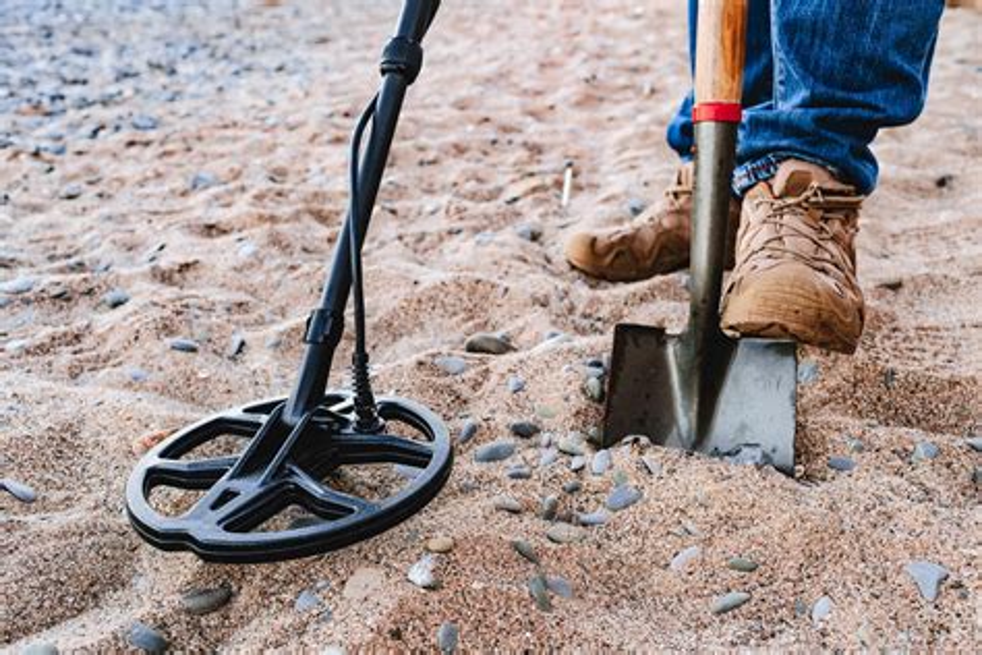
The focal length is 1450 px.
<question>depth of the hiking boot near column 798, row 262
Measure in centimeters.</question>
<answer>145.1</answer>
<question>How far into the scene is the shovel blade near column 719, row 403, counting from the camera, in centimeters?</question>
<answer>134.8</answer>
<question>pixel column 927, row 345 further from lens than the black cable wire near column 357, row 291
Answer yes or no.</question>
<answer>yes</answer>
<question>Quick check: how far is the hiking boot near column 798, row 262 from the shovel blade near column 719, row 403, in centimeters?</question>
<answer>19.5</answer>
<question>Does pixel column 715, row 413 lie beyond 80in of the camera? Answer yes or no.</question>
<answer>no</answer>
